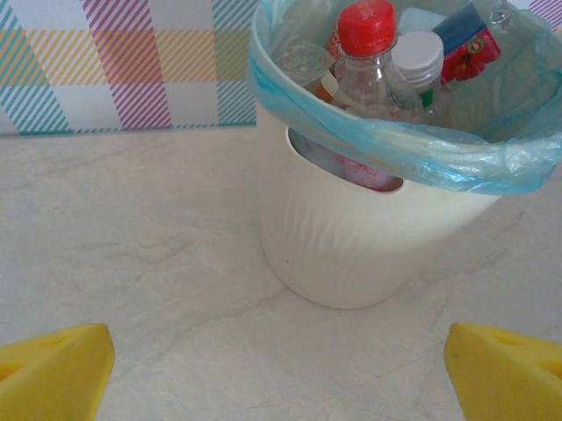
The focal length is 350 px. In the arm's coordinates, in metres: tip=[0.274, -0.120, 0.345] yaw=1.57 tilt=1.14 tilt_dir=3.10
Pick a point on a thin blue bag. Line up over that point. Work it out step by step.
Thin blue bag: at (457, 161)
Going straight down, the gripper lands: below the image
Offset right in the image ~ 0.108 m
Offset up in the image ~ 0.117 m
Image right, in the arm's axes = (cos(yaw), sin(yaw)) = (cos(1.57), sin(1.57)) = (0.001, 1.000)
Image up, in the arm's axes = (-sin(yaw), cos(yaw)) = (-1.000, 0.001)
Move = offset right * image right + offset up * image up = 0.108 * (0.001, 1.000) + 0.117 * (-1.000, 0.001) = (-0.117, 0.108) m
New position = tip + move = (0.274, -0.120) + (-0.117, 0.108) = (0.157, -0.012) m
Distance to move = sqrt((-0.117)**2 + 0.108**2) = 0.159 m
Lined up before moving (within 0.02 m)? 0.159 >= 0.02, so no
